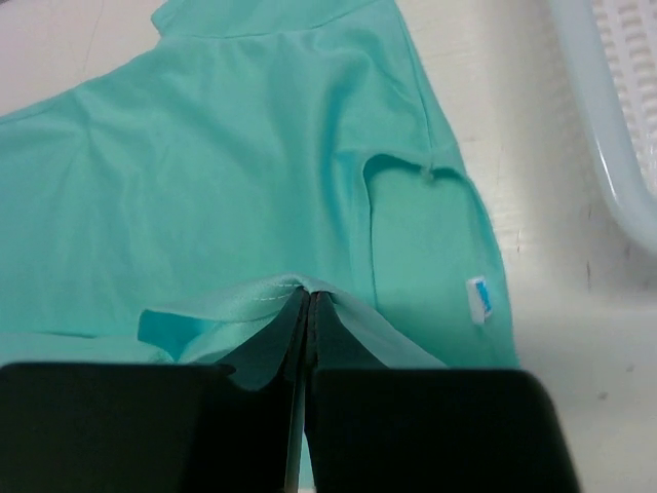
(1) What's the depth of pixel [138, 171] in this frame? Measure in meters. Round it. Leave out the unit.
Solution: 0.33
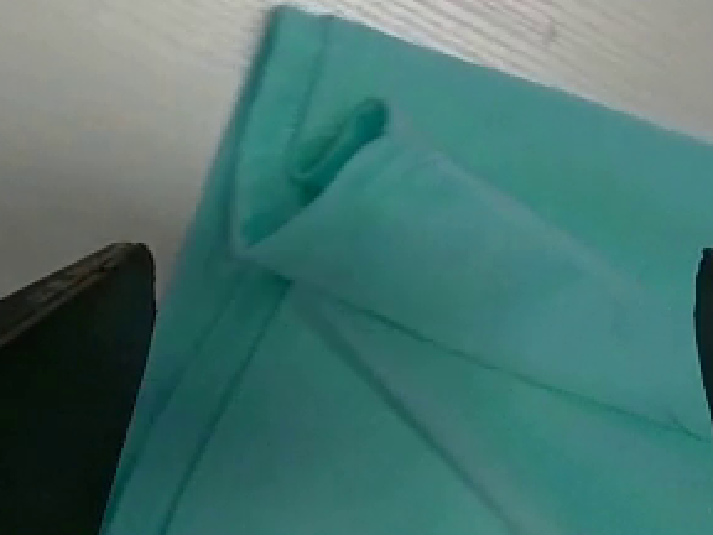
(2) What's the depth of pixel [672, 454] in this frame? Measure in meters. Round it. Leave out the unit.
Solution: 0.30
